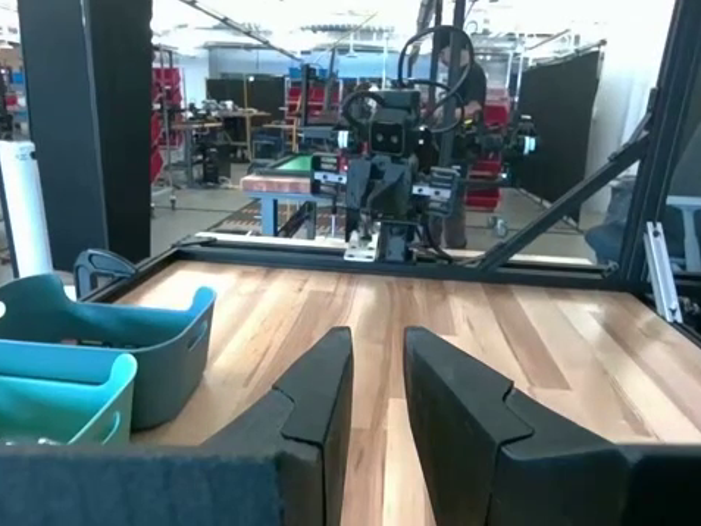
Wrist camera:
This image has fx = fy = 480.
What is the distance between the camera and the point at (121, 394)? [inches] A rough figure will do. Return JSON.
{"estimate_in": 11}
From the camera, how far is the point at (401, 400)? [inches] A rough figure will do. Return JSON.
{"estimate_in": 17}
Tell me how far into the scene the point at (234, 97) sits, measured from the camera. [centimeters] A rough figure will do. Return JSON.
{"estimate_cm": 527}
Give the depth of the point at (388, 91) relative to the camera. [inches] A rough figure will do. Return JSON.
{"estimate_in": 24}
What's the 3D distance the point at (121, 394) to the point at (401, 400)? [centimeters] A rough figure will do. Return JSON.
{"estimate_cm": 24}
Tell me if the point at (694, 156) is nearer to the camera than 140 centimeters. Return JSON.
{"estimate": false}
